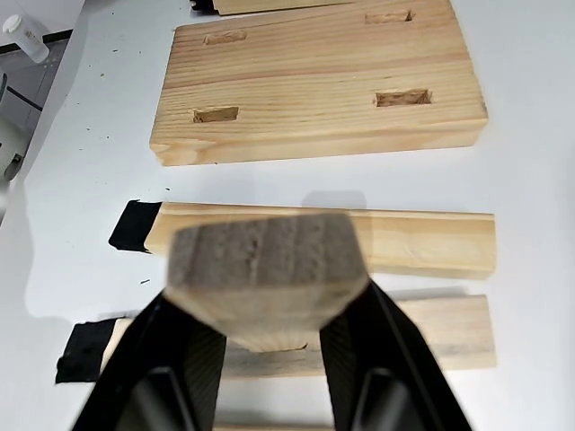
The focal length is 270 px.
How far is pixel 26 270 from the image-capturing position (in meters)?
0.207

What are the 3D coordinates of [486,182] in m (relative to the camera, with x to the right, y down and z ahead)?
(0.138, -0.033, 0.182)

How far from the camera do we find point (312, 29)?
23.0 cm

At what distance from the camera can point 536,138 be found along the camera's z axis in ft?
0.617

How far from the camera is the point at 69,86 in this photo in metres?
0.282

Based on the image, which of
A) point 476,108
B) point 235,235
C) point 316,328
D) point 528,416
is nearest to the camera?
point 235,235

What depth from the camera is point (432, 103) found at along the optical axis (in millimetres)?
184

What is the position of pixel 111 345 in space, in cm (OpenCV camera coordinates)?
(-10.5, 7.1, 17.2)

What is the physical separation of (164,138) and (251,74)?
3.39 inches

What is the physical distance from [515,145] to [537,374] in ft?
0.480

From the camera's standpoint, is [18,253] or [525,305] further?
[18,253]

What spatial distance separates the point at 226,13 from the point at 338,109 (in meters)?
0.193

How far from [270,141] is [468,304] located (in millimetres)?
160

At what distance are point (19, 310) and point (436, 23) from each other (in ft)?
1.243

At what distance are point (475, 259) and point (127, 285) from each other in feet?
0.716

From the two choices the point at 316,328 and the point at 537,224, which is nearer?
the point at 316,328

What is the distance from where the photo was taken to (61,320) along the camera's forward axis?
0.188m

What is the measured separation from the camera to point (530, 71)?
0.687ft

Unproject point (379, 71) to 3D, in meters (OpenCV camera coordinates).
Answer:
(0.074, -0.118, 0.201)

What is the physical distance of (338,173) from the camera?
0.656 ft

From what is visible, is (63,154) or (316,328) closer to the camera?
(316,328)

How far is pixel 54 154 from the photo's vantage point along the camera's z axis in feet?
0.816

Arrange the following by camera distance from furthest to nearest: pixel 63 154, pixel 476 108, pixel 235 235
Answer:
pixel 63 154, pixel 476 108, pixel 235 235
